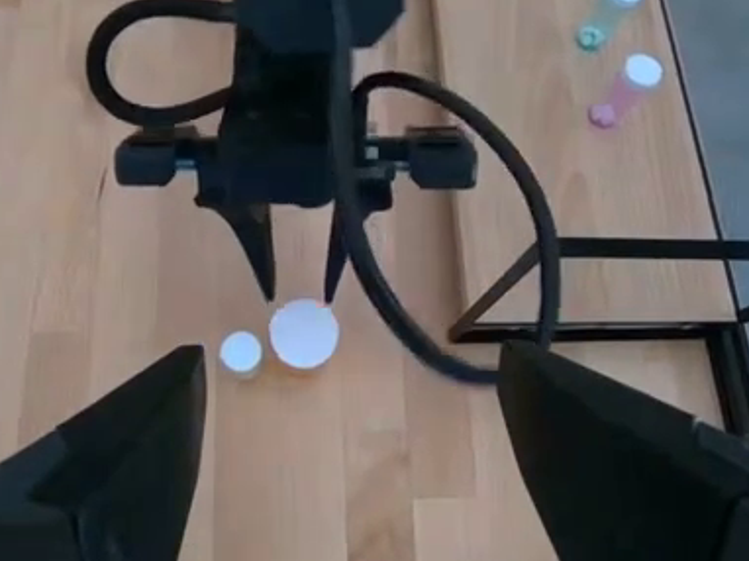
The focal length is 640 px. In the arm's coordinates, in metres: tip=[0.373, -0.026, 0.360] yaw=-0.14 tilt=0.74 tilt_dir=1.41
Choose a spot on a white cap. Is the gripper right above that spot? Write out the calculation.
White cap: at (304, 332)
Going straight down, the gripper lands at: (302, 481)
Offset right in the image ≈ 0.000 m
Offset up in the image ≈ 0.089 m
Image right, in the arm's axes = (cos(yaw), sin(yaw)) = (cos(-0.14), sin(-0.14)) = (0.990, -0.140)
Image up, in the arm's axes = (-sin(yaw), cos(yaw)) = (0.140, 0.990)
Move = offset right × image right + offset up × image up = 0.000 × (0.990, -0.140) + 0.089 × (0.140, 0.990) = (0.012, 0.088) m
Goal = tip + move = (0.373, -0.026) + (0.012, 0.088) = (0.385, 0.062) m
Length of the move = √(0.012² + 0.088²) = 0.089 m
Lined up (within 0.02 m)? 0.089 ≥ 0.02, so no
